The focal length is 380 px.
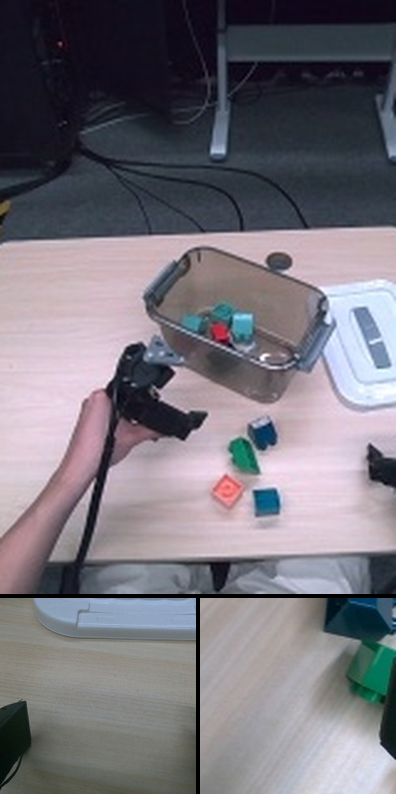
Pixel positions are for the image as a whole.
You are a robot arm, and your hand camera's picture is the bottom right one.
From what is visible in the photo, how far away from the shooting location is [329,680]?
0.204 metres

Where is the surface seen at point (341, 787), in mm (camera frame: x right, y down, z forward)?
(18, 42, 191)

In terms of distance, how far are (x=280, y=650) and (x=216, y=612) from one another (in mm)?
40

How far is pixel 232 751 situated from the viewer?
7.07 inches

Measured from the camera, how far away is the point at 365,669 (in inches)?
7.12

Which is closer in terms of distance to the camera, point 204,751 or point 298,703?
point 204,751

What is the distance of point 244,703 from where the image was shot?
0.188 m

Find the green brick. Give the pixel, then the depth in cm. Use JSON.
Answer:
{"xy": [372, 671], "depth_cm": 17.7}

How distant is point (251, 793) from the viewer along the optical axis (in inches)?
6.97

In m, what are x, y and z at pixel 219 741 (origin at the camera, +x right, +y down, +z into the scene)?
(-0.037, 0.022, 0.179)

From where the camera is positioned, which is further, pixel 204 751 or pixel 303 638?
pixel 303 638

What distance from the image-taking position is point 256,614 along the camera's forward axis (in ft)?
0.667

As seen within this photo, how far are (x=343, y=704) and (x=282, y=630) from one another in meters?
0.049

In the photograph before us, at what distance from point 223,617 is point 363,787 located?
0.352 feet

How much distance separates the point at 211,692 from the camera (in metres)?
0.184

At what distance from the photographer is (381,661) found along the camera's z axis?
17.6 cm

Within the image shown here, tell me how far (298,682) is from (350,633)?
0.039m
